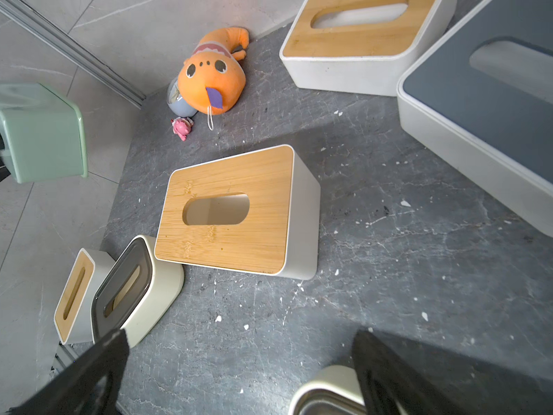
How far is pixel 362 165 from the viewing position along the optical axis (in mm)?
311

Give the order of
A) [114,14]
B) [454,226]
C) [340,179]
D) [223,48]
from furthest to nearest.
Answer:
[114,14]
[223,48]
[340,179]
[454,226]

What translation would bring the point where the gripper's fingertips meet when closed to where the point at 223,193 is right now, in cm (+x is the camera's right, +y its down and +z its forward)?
(-5.3, -6.7, 18.5)

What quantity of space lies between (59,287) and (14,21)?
25.20 inches

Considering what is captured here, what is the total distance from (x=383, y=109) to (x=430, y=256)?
0.572ft

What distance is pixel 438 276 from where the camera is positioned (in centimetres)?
24.7

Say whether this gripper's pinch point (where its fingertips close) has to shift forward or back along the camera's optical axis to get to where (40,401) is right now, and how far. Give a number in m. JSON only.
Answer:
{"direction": "back", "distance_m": 0.043}

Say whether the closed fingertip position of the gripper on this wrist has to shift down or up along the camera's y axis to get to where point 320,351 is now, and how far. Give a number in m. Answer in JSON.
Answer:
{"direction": "down", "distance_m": 0.102}

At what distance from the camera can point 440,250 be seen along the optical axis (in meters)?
0.252

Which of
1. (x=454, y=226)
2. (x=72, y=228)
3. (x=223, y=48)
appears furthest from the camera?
(x=72, y=228)

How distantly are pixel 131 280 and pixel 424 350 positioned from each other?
0.408m

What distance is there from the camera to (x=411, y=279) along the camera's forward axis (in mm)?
256

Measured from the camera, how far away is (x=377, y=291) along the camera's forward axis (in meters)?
0.266

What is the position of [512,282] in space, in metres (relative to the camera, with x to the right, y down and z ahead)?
(0.194, 0.058, 0.226)

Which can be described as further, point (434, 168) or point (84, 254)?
point (84, 254)

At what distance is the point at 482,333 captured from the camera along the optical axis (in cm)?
22.4

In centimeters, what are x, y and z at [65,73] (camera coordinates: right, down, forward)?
(-59.1, -35.0, 57.0)

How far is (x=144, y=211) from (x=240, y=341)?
0.380 m

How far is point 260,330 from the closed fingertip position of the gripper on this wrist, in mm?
241

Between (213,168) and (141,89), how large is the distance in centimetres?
63.9

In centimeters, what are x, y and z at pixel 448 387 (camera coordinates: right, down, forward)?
(14.5, 14.4, 22.3)

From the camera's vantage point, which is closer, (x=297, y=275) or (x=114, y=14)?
(x=297, y=275)

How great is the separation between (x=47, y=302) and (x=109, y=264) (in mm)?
241

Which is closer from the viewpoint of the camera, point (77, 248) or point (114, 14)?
point (114, 14)

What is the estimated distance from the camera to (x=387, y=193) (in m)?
0.288

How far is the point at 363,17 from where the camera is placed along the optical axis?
31.2 cm

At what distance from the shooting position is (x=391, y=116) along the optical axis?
311 millimetres
